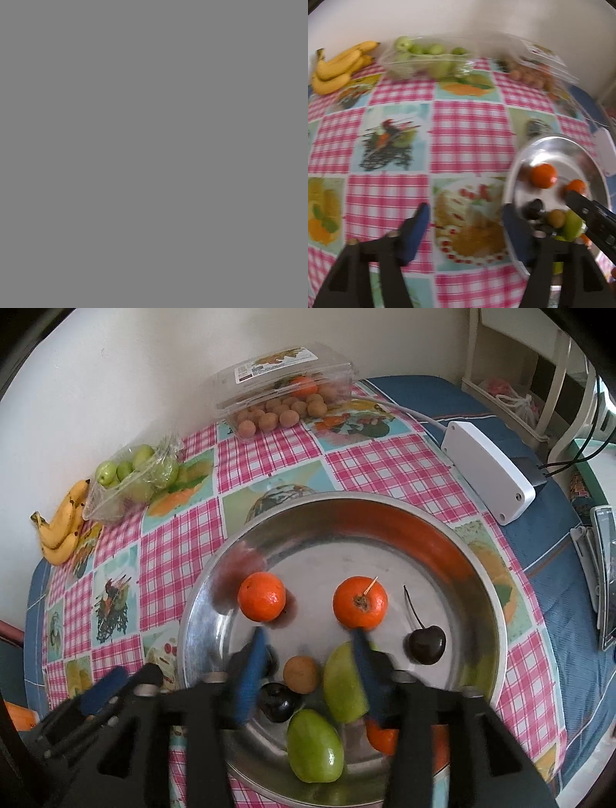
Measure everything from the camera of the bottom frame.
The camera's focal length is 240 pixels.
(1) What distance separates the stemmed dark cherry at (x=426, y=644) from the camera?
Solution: Depth: 0.137 meters.
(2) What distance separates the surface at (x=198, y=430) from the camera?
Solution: Depth: 0.328 meters.
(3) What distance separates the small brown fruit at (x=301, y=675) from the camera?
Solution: Depth: 0.142 meters.
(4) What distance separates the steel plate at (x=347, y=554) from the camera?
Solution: Depth: 0.188 meters.
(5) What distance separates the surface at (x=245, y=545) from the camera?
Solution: Depth: 0.181 meters.
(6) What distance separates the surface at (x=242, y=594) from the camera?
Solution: Depth: 0.164 meters.
